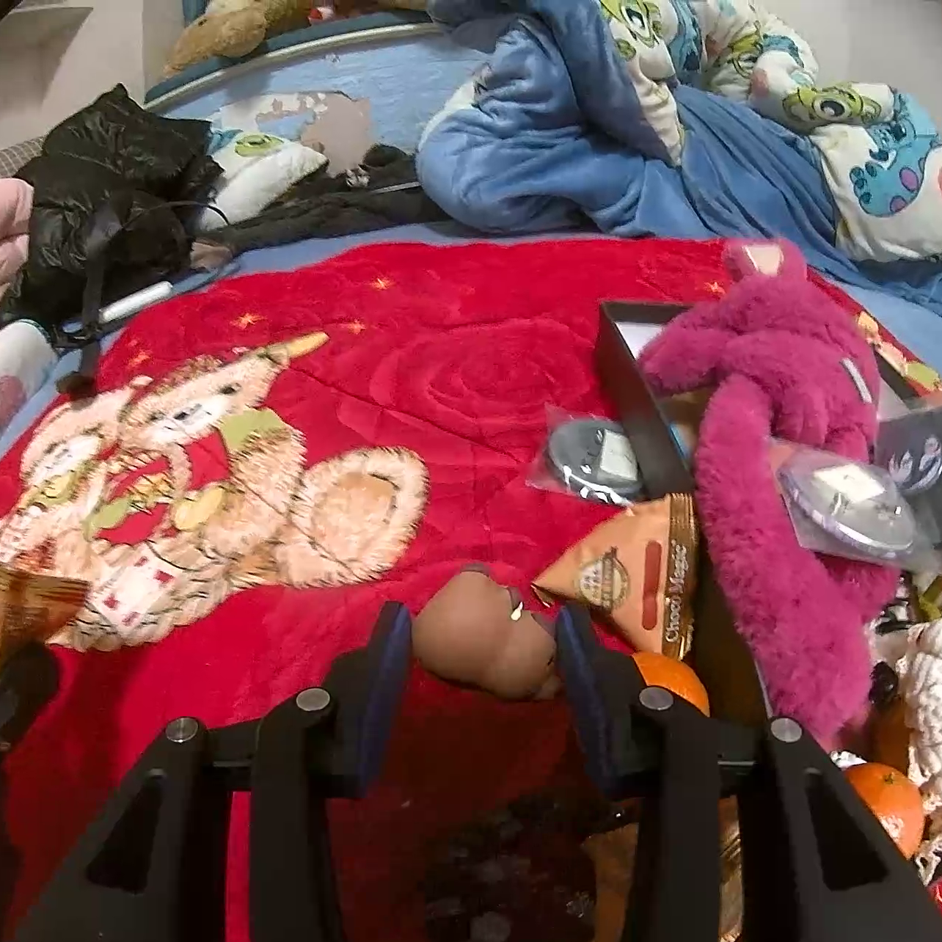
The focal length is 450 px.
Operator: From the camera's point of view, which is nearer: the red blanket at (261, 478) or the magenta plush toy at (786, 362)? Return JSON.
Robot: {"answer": "magenta plush toy"}
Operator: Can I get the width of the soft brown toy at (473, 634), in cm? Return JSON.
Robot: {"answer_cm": 2.7}
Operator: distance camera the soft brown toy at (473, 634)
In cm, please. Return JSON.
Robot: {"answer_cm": 11.2}
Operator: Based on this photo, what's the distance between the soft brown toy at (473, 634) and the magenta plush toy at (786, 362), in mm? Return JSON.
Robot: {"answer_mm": 150}
